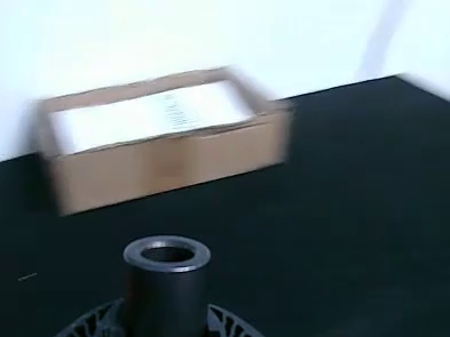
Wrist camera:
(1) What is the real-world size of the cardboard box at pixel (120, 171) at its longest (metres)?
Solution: I'd say 0.191 metres.
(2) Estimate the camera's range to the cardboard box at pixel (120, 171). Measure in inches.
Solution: It's about 15.2 inches away.
